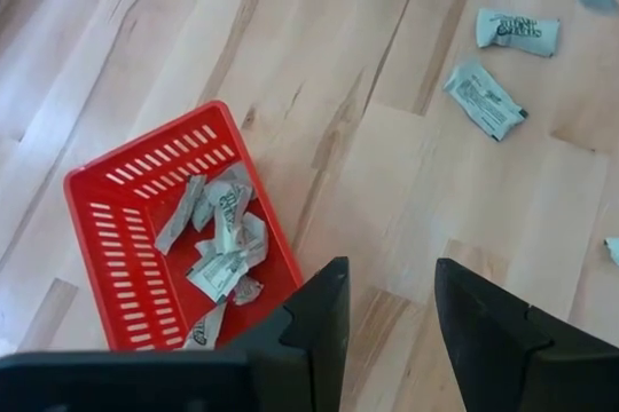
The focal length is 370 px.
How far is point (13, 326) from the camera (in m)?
0.271
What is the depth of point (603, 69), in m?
0.268
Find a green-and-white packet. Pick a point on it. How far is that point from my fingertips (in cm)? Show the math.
Where the fingertips would meet: pixel (393, 274), depth ≈ 11.0 cm
Green-and-white packet: pixel (472, 86), depth ≈ 27.1 cm
Forward = object depth − fingertip depth = 27.1 − 11.0 = 16.1 cm
Right of the fingertips ≈ 7.3 cm
Down from the fingertips ≈ -10.9 cm
Total distance = √(forward² + right² + down²) = √(16.1² + 7.3² + (-10.9)²) = 20.8 cm
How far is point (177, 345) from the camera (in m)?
0.241
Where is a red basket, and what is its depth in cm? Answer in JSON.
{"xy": [125, 189], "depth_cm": 25.5}
